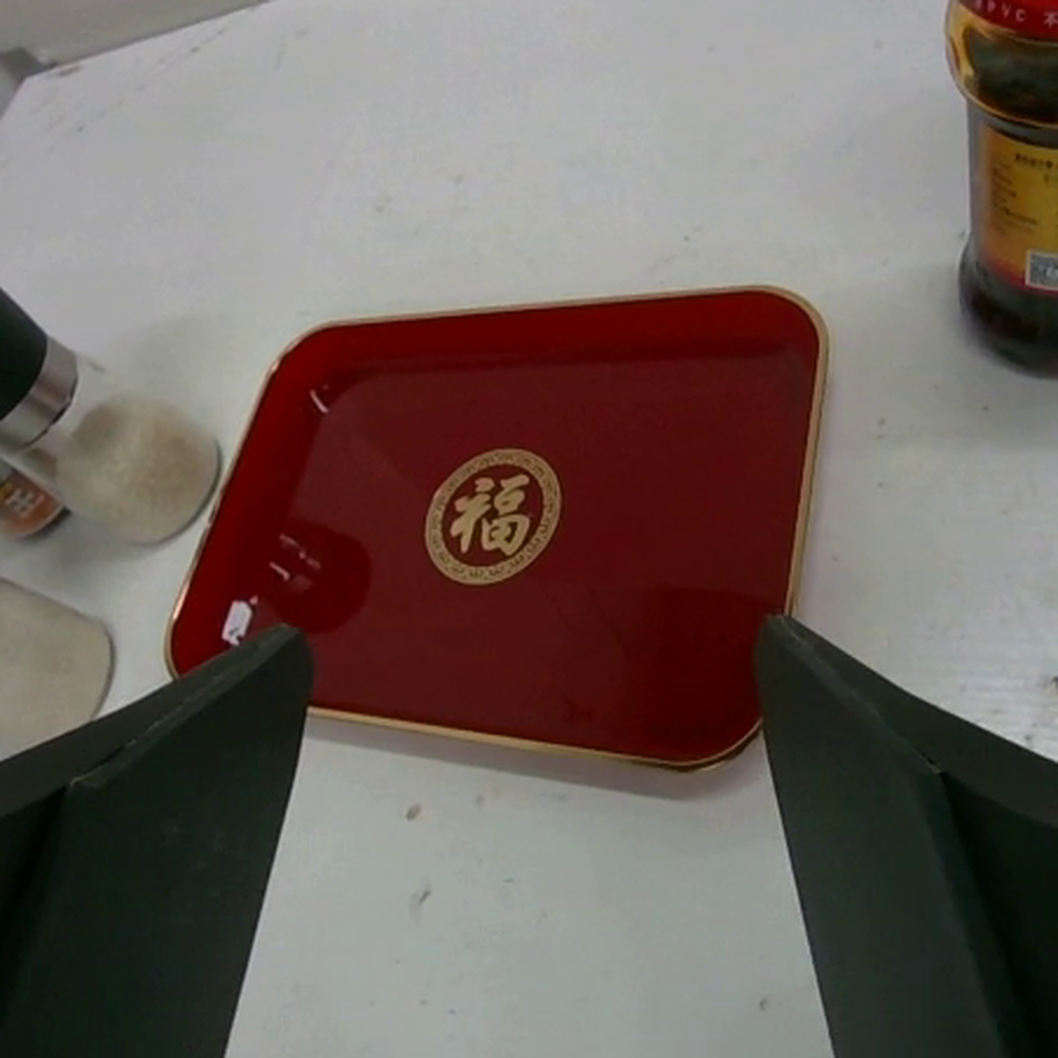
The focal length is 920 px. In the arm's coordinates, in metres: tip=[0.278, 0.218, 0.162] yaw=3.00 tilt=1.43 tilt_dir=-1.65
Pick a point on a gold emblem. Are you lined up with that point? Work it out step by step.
Gold emblem: pixel (492, 516)
Going straight down, the gripper lands at: (747, 826)
Error right in the image ~ -0.079 m
Error up in the image ~ 0.118 m
Image right, in the arm's axes = (cos(yaw), sin(yaw)) = (cos(3.00), sin(3.00)) = (-0.990, 0.141)
Image up, in the arm's axes = (-sin(yaw), cos(yaw)) = (-0.141, -0.990)
Move = error right * image right + error up * image up = -0.079 * (-0.990, 0.141) + 0.118 * (-0.141, -0.990) = (0.062, -0.128) m
Target = tip + move = (0.278, 0.218) + (0.062, -0.128) = (0.340, 0.090) m
Distance to move = sqrt(0.062**2 + (-0.128)**2) = 0.142 m
Lined up (within 0.02 m)? 0.142 >= 0.02, so no
